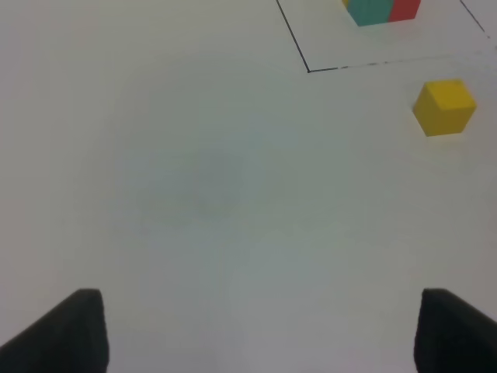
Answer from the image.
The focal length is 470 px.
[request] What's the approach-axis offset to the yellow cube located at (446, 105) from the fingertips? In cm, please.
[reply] About 35.1 centimeters.
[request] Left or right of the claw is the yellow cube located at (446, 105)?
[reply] From what I can see, right.
